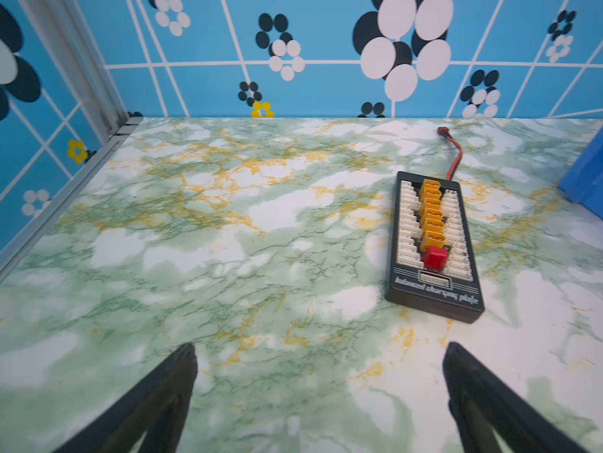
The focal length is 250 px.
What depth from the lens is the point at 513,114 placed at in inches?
17.86

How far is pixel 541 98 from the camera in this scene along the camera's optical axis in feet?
1.430

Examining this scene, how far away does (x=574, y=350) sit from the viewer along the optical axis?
17.7 cm

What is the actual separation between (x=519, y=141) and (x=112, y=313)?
0.526m

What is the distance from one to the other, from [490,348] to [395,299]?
0.231ft

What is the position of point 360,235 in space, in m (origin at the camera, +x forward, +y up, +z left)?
(0.244, -0.008, -0.058)

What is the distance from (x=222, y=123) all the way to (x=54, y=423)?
334 millimetres

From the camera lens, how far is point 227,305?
7.84 inches

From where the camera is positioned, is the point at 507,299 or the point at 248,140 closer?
the point at 507,299

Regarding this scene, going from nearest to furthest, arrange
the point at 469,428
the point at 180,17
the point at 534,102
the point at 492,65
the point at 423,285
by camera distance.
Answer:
the point at 469,428 < the point at 423,285 < the point at 180,17 < the point at 492,65 < the point at 534,102

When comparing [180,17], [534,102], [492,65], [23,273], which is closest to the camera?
[23,273]

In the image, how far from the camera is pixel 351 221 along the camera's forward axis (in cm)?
25.6

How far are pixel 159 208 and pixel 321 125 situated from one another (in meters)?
0.245

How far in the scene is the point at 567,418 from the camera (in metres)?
0.153

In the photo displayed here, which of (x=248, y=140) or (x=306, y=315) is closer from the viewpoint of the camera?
(x=306, y=315)

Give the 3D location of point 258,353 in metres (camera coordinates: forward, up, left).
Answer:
(0.179, -0.080, 0.029)

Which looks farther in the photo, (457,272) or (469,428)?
(457,272)

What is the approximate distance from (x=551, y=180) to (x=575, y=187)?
0.125ft

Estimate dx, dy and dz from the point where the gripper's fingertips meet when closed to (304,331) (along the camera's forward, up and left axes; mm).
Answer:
(90, -25, 2)

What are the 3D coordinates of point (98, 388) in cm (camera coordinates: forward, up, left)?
(16.6, -9.2, 12.4)

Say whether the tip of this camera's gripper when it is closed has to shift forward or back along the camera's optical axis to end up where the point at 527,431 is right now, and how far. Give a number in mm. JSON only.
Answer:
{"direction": "back", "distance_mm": 39}

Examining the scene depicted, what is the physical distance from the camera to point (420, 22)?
13.88 inches

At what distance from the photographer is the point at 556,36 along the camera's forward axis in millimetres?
370

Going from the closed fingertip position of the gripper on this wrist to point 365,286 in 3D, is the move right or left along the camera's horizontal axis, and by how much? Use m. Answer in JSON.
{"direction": "right", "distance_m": 0.049}

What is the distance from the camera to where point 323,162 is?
1.044 feet

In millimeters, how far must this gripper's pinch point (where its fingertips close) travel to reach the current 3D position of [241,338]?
103

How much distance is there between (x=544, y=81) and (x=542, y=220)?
0.331 metres
